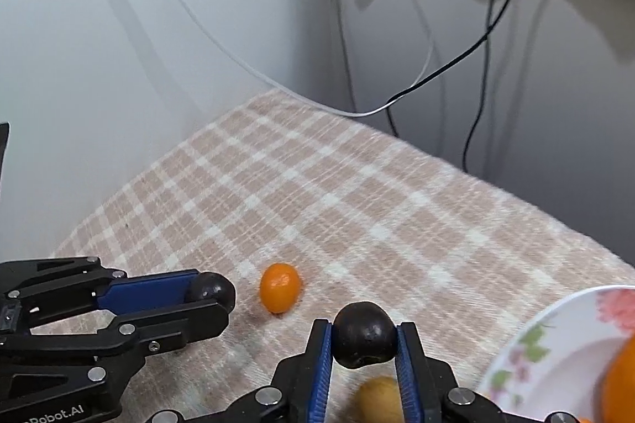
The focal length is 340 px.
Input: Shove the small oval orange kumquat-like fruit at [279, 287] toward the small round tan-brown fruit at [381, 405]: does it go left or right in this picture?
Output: right
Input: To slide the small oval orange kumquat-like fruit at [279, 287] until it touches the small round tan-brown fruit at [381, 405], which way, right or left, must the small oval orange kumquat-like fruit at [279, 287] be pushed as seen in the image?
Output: right
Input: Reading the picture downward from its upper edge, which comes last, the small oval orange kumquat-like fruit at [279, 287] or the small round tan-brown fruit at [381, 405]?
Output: the small round tan-brown fruit
